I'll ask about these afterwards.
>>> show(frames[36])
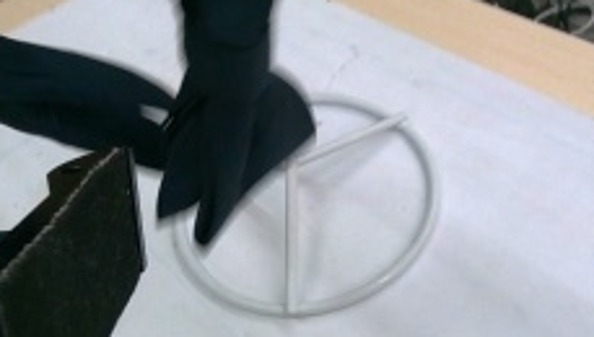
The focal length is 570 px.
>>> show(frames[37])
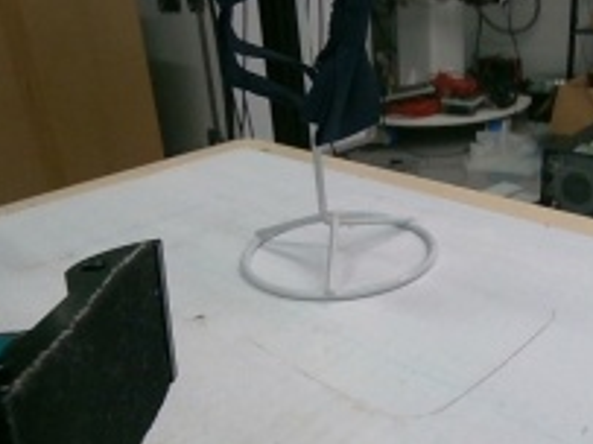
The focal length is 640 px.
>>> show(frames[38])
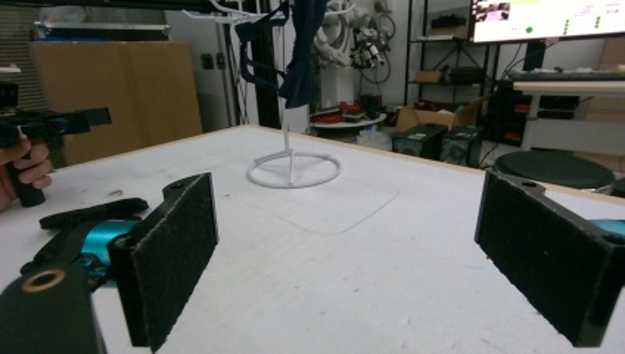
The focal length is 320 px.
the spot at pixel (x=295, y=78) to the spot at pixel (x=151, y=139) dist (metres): 1.824
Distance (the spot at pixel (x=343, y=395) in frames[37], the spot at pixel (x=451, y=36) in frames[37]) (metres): 3.068
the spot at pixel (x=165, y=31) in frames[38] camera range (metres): 2.016
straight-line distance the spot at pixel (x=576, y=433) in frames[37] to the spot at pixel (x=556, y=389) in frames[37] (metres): 0.031
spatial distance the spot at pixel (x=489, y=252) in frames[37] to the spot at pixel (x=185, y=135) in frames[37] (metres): 2.149
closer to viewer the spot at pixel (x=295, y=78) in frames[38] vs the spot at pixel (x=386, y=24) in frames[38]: spot at pixel (x=295, y=78) in frames[38]
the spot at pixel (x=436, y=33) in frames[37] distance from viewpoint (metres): 3.029
